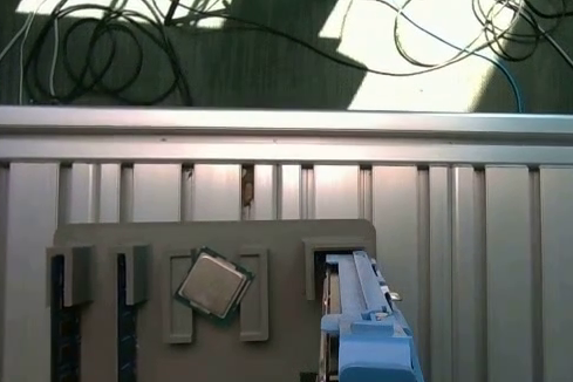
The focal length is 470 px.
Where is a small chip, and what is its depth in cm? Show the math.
Pixel: (215, 285)
Opposite edges: (188, 271), (239, 300)
Apparent size = √((239 - 188)² + (300 - 271)²) = 59 px
True size ≈ 3.6 cm
Distance from the camera = focal length × true size / apparent size = 470 × 3.6 / 59 = 28.7 cm
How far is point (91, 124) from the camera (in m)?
0.305
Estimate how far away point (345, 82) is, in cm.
117.7
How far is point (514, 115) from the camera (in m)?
0.326
